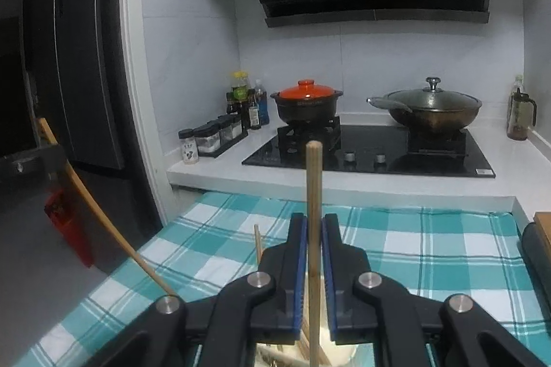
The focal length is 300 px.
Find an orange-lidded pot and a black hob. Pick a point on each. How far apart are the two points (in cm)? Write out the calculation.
Orange-lidded pot: at (308, 102), depth ≈ 92.6 cm
Black hob: at (365, 152), depth ≈ 91.1 cm
Difference across the image ≈ 24.0 cm
Depth difference = 92.6 − 91.1 = 1.5 cm
Distance = √(difference across the image² + depth difference²) = √(24.0² + 1.5²) = 24.0 cm
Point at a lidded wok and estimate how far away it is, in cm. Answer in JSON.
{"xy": [432, 107], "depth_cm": 77.1}
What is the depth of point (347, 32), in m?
1.14
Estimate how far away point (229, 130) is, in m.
1.08
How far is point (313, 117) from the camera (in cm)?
96.3
